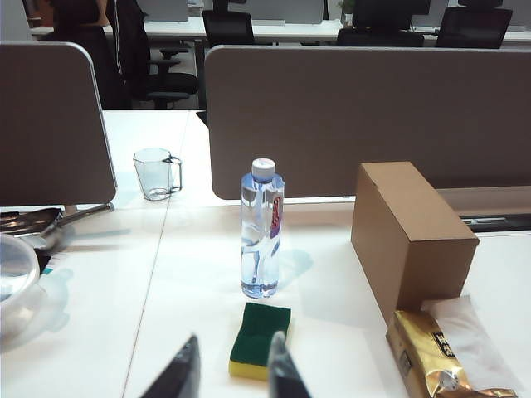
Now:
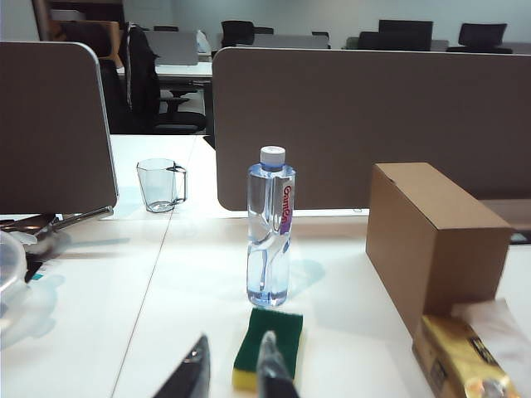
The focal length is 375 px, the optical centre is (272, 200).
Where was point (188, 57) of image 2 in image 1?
[178, 13]
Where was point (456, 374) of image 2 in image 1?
[419, 364]
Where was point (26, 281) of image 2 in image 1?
[39, 279]
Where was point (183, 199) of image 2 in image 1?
[179, 187]
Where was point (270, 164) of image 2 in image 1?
[261, 177]
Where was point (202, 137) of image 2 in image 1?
[195, 113]
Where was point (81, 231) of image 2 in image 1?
[84, 223]
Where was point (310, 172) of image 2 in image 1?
[300, 163]
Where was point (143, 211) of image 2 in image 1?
[142, 199]
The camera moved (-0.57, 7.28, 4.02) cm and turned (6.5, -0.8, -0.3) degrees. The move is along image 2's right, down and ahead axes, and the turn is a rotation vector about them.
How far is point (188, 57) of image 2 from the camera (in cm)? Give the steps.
Same point in image 1: (178, 13)
Lens distortion: small
Corrected for the turn = (178, 13) rotated by (-6.5, 0.8, 0.3) degrees = (189, 64)
Disparity in y = 64 - 57 = 7 px, too small to triangulate
Estimated depth ~ 374.7 cm
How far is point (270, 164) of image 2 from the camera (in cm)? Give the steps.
Same point in image 1: (261, 177)
Lens distortion: small
Corrected for the turn = (261, 177) rotated by (-6.5, 0.8, 0.3) degrees = (266, 220)
Disparity in y = 220 - 164 = 56 px
Pixels from centre = 220 - 200 = 20 px
Depth = (focal length * move down - pixels from centre * move ahead) / disparity = (375 * 7.28 - 20 * 4.02) / 56 = (2730 - 80.4) / 56 = 2649.6 / 56 = 47.3 cm
